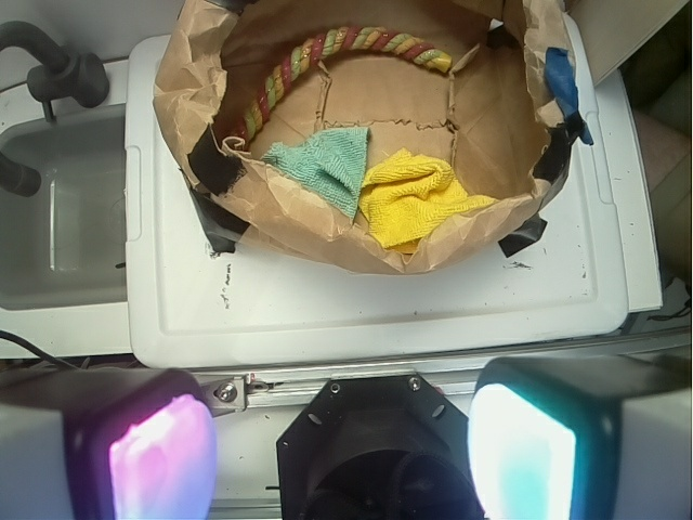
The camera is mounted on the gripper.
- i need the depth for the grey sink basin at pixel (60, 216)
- around 31.1 centimetres
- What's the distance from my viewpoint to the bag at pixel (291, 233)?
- around 17.6 centimetres
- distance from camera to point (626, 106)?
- around 29.4 centimetres
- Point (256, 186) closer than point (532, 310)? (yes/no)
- yes
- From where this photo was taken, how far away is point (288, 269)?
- around 28.9 centimetres
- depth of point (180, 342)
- around 28.6 centimetres
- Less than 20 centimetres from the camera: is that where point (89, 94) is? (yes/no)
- no
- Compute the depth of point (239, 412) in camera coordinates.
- around 28.3 centimetres
